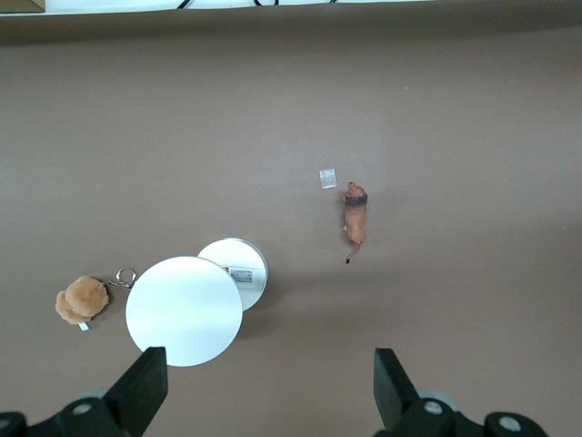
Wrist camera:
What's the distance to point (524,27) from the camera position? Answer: 567 mm
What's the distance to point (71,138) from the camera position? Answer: 572 mm
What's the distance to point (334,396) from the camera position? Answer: 592 mm
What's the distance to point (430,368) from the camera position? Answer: 591 mm
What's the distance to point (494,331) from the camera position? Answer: 588 mm
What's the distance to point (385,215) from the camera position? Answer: 581 mm
